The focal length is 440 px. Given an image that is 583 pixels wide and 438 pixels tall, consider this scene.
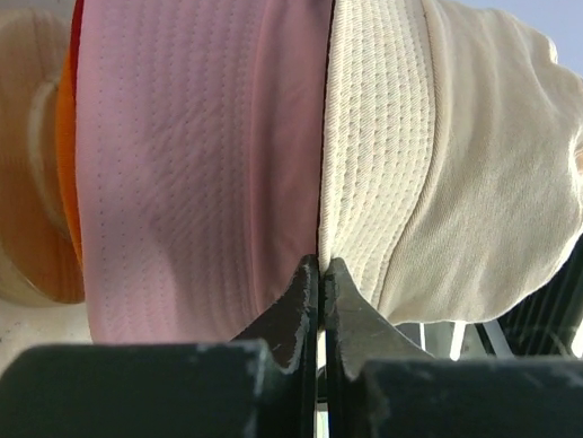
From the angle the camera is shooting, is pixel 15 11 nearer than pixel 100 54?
No

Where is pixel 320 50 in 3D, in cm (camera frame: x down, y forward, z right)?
(-5.6, 14.5, 1.0)

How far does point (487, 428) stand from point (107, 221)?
147 millimetres

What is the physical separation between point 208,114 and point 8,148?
3.92 inches

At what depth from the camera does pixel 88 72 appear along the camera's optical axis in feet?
0.48

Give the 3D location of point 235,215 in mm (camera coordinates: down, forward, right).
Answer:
(-1, 157, -20)

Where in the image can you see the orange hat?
(63, 175)

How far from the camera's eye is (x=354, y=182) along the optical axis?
0.14 meters

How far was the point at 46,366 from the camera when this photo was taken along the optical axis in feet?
0.11

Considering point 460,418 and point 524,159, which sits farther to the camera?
point 524,159

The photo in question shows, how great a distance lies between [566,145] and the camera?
0.16 meters

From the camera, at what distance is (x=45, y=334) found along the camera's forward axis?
0.24 metres

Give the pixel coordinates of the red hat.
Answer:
(80, 7)

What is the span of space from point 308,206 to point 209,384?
117 millimetres

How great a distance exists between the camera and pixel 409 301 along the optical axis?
0.17 m

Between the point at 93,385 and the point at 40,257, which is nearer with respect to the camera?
the point at 93,385

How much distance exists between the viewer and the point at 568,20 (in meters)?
0.75

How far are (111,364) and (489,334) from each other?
4.71 metres

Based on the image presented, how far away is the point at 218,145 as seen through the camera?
152mm
